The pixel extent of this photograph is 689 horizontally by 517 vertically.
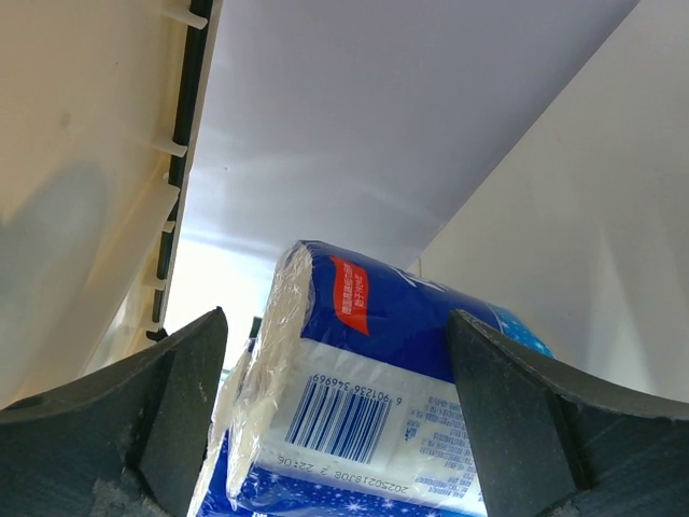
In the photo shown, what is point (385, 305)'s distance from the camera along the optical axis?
139 mm

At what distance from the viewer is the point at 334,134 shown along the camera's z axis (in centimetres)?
29.9

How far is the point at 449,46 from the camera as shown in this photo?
0.23 meters

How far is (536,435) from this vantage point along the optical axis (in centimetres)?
8.2

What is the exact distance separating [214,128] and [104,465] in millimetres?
288

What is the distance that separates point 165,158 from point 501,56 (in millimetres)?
203

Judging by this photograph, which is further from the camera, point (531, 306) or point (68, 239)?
point (531, 306)

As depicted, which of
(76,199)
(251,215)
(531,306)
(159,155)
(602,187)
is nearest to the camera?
(76,199)

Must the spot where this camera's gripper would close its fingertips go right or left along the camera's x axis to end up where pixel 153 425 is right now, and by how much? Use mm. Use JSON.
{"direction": "left", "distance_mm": 39}

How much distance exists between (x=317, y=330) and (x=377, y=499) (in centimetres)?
5.5

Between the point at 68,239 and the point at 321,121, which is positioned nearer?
the point at 68,239

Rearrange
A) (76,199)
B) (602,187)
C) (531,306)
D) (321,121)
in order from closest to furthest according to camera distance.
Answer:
(76,199) < (602,187) < (531,306) < (321,121)

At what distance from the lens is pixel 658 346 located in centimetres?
13.3

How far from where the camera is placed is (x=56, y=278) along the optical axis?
0.531 feet

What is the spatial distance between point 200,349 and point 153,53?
0.14 metres

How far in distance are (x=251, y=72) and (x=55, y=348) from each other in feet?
0.64

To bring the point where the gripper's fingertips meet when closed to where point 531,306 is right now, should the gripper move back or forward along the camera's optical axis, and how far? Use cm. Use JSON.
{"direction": "forward", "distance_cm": 5.1}

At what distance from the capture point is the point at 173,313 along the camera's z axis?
27.47 inches

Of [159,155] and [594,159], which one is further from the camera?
[159,155]

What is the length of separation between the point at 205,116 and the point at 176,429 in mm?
265

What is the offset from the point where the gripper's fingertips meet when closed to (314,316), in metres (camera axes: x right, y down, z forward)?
(-0.006, -0.004, -0.023)

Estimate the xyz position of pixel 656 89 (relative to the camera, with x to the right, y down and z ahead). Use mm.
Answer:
(127, -69, 169)

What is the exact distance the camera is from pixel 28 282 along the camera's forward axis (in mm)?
140

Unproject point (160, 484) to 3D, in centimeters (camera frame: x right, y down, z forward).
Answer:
(-4.1, 5.1, 9.4)

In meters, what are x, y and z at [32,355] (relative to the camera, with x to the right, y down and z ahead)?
(-0.123, 0.038, 0.165)

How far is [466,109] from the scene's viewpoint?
0.26 meters

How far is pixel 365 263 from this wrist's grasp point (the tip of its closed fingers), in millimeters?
22
